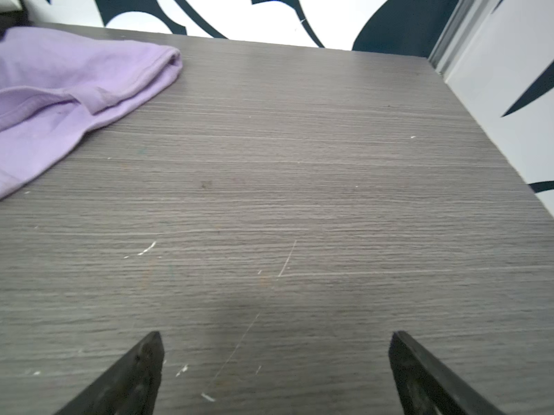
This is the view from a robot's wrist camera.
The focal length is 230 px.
Depth aside, aligning with the cloth near (50, 84) needs a move of 207 mm left and 89 mm up.
The remaining forward travel before the fingers are even with the cloth near (50, 84) is 179 mm.
